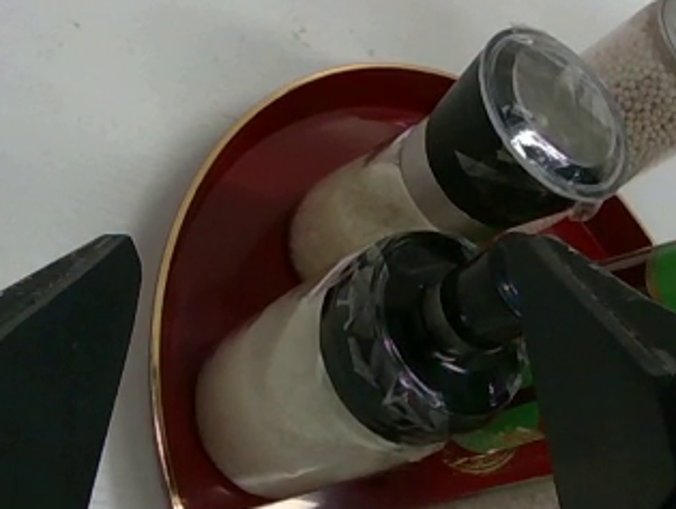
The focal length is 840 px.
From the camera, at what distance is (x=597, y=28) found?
55.4cm

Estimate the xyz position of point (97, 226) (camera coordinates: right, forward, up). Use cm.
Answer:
(-8.9, 31.2, 1.1)

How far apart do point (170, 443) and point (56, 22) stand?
0.175 metres

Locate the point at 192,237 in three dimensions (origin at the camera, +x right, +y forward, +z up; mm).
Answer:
(-56, 326, 7)

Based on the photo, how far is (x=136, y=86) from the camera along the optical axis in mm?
343

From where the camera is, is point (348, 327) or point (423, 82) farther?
point (423, 82)

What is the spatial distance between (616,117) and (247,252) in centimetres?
15.2

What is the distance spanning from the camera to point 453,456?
353 mm

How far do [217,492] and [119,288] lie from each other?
0.173 metres

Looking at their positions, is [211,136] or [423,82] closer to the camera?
[211,136]

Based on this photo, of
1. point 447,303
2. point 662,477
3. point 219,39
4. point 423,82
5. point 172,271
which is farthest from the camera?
point 423,82

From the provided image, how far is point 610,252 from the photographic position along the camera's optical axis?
45.9 cm

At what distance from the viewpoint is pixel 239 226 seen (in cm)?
34.1

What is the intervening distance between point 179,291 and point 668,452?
248mm

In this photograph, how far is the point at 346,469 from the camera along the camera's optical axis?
26.0 centimetres

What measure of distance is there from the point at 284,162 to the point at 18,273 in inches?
4.85

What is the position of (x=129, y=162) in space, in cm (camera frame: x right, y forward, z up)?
(-8.2, 32.9, 3.7)

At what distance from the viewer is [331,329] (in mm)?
232

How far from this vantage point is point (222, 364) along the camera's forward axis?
29.5 cm

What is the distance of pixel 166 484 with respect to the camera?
0.269m

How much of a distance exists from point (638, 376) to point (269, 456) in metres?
0.199

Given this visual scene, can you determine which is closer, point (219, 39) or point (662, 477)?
point (662, 477)

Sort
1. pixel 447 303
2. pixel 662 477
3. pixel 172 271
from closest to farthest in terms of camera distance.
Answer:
1. pixel 662 477
2. pixel 447 303
3. pixel 172 271
